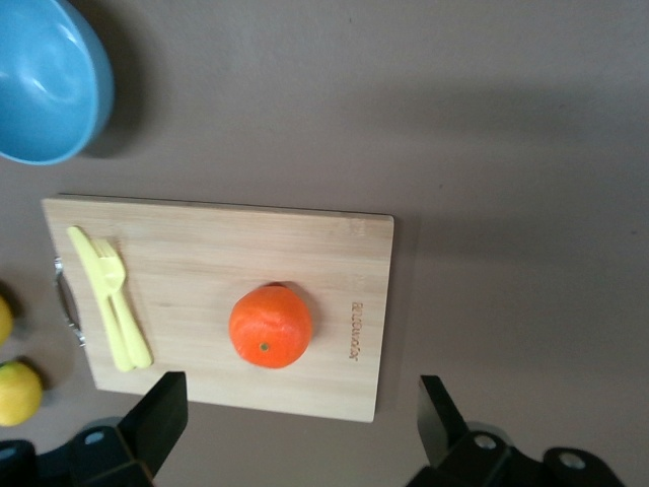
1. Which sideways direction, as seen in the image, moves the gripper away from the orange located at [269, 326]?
right
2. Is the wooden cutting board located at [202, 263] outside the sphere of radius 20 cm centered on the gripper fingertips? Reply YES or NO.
YES
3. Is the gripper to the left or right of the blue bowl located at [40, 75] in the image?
right
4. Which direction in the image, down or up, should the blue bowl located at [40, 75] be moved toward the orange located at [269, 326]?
down
